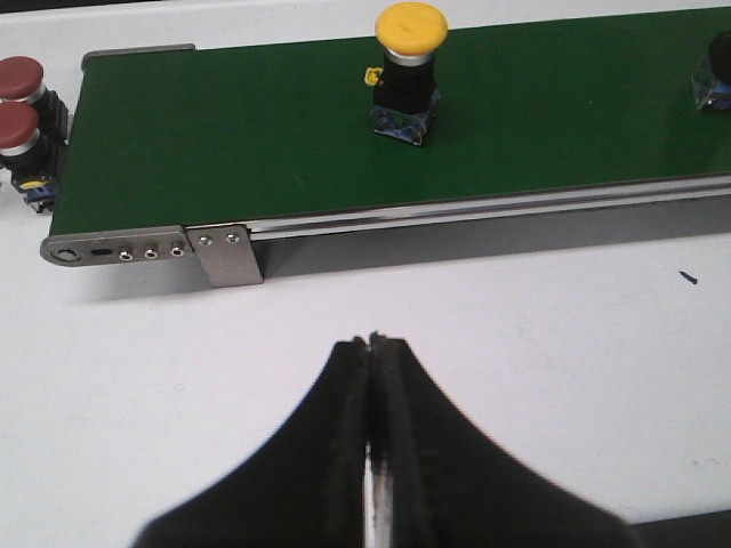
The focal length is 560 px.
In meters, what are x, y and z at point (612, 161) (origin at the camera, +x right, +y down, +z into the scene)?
(0.150, -0.053, 0.342)

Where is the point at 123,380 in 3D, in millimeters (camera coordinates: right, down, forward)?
(-148, 81, 344)

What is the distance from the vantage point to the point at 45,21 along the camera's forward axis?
20.55 inches

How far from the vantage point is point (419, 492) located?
0.065 meters

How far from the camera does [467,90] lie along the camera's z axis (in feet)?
1.231

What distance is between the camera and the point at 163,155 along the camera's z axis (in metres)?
0.347

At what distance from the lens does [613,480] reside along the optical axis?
313mm

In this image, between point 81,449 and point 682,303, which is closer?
point 81,449

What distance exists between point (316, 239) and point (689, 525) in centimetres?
27.6

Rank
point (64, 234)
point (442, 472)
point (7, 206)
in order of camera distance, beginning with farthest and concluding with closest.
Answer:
point (7, 206), point (64, 234), point (442, 472)

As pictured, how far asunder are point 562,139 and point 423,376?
0.290 metres

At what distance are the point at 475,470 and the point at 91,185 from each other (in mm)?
324

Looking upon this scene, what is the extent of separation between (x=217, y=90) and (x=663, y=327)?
1.080 ft

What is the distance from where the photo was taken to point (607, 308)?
0.368 metres

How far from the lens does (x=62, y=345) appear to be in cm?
35.5

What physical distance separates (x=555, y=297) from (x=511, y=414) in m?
0.087

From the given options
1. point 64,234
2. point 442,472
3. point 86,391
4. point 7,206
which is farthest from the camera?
point 7,206

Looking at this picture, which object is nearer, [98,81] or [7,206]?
[98,81]

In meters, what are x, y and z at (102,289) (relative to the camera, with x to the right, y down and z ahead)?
(-0.176, 0.027, 0.376)

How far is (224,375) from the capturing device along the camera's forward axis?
1.134ft

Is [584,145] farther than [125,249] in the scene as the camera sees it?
Yes

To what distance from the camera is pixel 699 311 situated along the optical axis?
36.8 cm

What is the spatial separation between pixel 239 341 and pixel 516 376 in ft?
0.572
